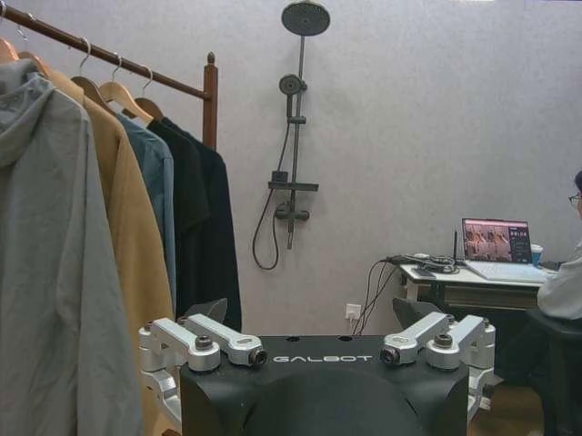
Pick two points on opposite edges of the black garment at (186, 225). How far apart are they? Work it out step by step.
True span ≈ 41.8 cm
Endpoints: (172, 130), (196, 288)
Apparent span = √((196 - 172)² + (288 - 130)²) = 160 px
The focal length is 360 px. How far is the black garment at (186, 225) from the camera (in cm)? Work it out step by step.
Distance = focal length · true span / apparent span = 360 · 41.8 / 160 = 94.0 cm
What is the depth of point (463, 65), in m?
1.96
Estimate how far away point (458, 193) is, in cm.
203.2
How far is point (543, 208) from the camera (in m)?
2.02
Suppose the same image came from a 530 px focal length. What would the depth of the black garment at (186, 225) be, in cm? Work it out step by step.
Distance = focal length · true span / apparent span = 530 · 41.8 / 160 = 138.5 cm
